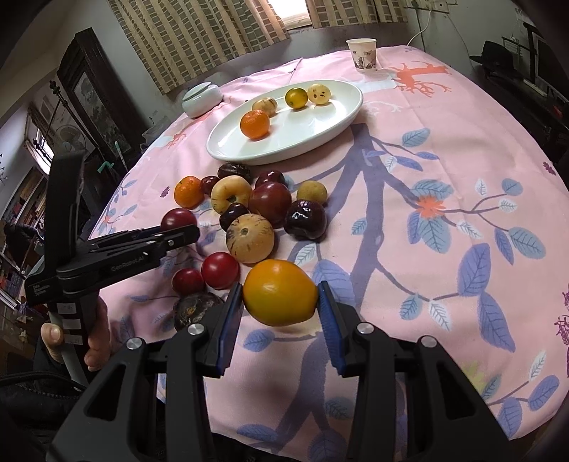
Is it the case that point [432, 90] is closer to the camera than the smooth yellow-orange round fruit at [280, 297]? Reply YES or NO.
NO
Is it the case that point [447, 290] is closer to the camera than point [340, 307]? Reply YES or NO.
NO
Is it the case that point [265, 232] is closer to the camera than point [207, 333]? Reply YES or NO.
NO
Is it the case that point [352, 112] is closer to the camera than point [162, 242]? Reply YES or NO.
NO
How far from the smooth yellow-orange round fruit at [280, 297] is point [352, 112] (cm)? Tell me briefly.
23.2 centimetres or so.
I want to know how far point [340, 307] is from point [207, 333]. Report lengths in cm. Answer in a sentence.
It comes to 5.7 centimetres.
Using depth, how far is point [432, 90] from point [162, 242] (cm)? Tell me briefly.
Close to 44.5 centimetres.
